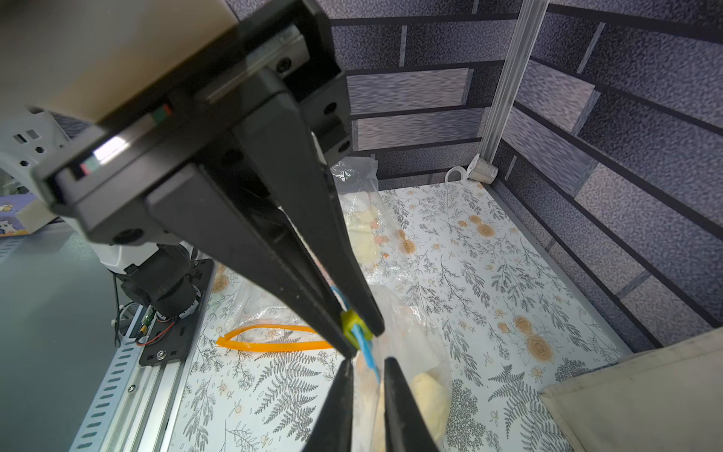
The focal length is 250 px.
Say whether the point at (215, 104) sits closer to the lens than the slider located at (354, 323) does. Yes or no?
yes
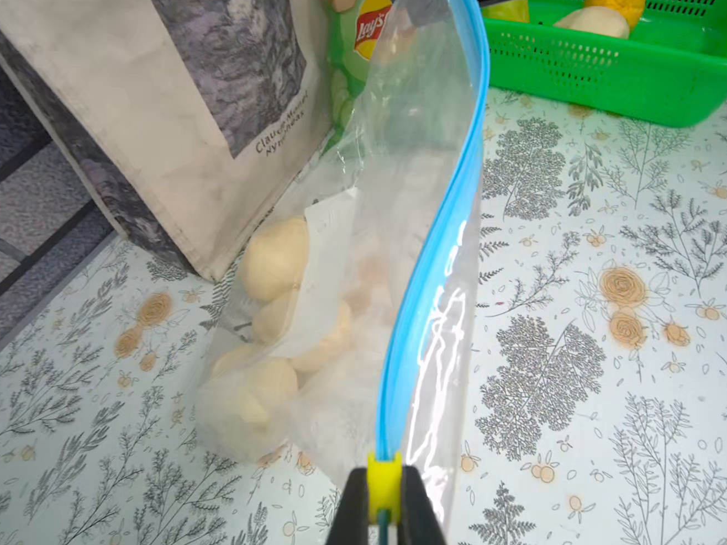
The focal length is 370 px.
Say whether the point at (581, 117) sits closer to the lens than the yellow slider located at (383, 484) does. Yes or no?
no
